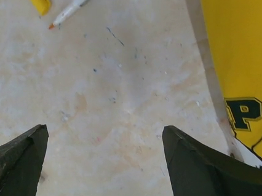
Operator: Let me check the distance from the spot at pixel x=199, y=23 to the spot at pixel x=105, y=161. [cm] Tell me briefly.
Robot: About 16.9cm, straight-line.
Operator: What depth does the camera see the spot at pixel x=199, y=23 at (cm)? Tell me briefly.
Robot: Roughly 22.3cm from the viewpoint.
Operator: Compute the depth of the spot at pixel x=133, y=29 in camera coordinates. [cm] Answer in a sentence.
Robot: The depth is 22.9cm.
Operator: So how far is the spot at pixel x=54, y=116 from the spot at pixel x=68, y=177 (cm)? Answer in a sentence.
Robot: I get 7.5cm.
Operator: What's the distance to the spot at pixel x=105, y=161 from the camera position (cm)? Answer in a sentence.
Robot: It's about 26.4cm away.
